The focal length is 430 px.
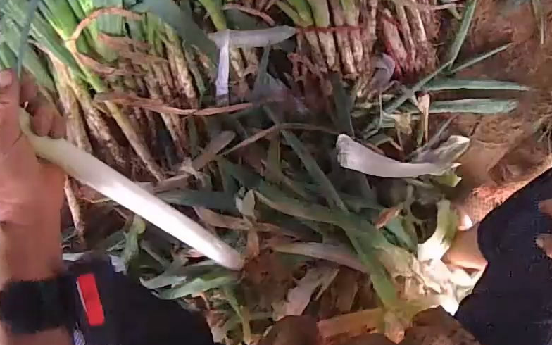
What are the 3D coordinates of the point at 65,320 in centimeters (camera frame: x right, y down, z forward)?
(-16.9, 10.3, 29.3)

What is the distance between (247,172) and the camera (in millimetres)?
789

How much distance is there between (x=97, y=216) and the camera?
2.954ft

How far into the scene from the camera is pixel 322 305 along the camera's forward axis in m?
0.683

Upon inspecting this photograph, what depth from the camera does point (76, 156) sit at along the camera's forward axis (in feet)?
1.117

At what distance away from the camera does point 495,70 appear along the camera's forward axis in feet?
2.950

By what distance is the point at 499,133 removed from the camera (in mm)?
839

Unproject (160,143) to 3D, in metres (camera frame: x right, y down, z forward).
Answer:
(-0.245, -0.064, 0.892)

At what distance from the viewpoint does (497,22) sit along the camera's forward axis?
0.919m

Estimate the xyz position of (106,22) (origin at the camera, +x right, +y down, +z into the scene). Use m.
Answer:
(-0.333, -0.283, 0.743)

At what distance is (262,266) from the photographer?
70.5 cm

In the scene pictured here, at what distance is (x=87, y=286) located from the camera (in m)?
0.290
